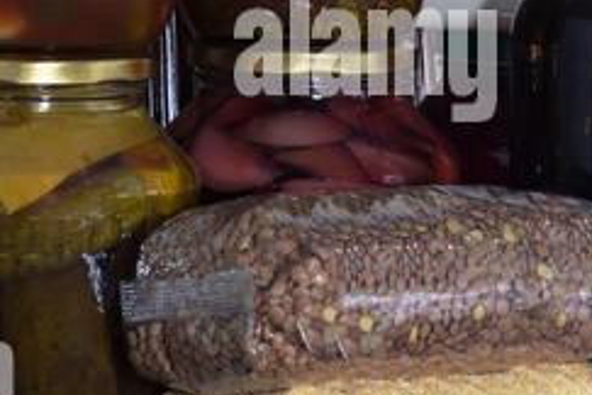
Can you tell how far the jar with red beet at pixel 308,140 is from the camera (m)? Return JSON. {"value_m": 1.43}
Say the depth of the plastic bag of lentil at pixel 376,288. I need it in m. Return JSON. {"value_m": 1.31}
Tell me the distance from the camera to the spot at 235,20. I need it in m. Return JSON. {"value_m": 1.46}
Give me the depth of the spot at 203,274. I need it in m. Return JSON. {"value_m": 1.31}
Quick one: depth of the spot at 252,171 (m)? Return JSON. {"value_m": 1.42}
